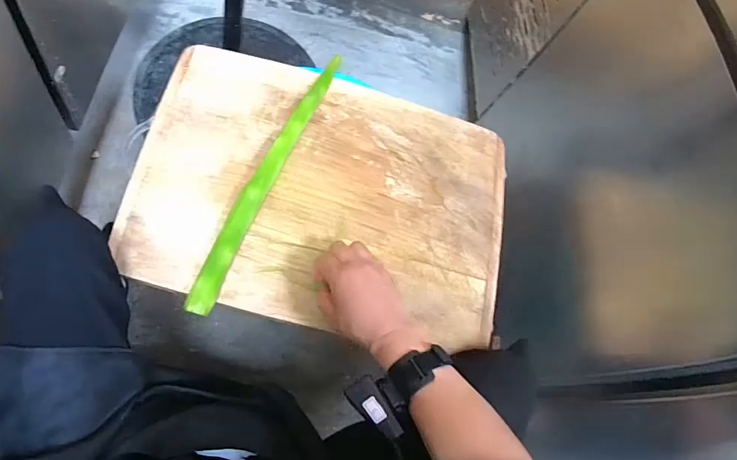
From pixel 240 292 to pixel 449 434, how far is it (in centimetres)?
27.6

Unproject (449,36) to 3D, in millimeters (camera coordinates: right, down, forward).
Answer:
(248, -549, 1236)

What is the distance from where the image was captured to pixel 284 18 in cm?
108.1

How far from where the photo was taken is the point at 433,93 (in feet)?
4.107

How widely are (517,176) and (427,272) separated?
33.1cm

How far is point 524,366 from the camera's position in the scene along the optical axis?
1.615 feet

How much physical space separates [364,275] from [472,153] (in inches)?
11.64

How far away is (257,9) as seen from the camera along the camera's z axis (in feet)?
3.506

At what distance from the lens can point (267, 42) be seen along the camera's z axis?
3.388 feet

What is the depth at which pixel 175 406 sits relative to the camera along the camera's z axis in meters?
0.422

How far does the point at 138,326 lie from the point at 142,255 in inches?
14.11

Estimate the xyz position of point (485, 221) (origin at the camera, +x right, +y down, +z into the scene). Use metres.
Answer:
(0.166, -0.011, 0.639)

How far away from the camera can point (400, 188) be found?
611 mm

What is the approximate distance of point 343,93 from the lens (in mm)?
627

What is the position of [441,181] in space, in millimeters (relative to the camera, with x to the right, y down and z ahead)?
(103, -66, 638)

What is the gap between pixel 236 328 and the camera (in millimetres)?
818

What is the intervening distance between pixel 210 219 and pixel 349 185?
0.178m

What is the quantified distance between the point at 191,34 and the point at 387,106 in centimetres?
59.2
